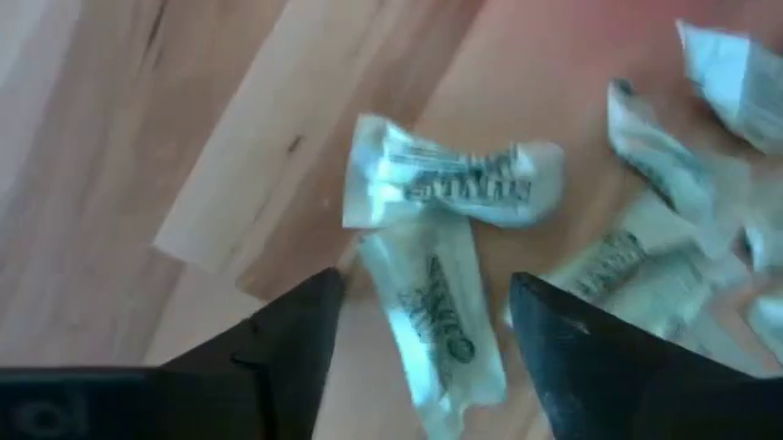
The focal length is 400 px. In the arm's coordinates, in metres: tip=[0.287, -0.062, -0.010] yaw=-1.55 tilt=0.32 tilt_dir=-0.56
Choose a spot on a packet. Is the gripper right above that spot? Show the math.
Packet: at (420, 258)
Where the gripper would land: (431, 292)
Gap right in the image ≈ -0.004 m
Gap up in the image ≈ 0.010 m
Image right, in the arm's axes = (cos(yaw), sin(yaw)) = (cos(-1.55), sin(-1.55)) = (0.021, -1.000)
Image up, in the arm's axes = (-sin(yaw), cos(yaw)) = (1.000, 0.021)
Move = gap right × image right + gap up × image up = -0.004 × (0.021, -1.000) + 0.010 × (1.000, 0.021) = (0.010, 0.004) m
New position = tip + move = (0.287, -0.062) + (0.010, 0.004) = (0.297, -0.058) m
Distance to move = √(0.010² + 0.004²) = 0.011 m
Lined up (within 0.02 m)? 0.011 < 0.02, so yes
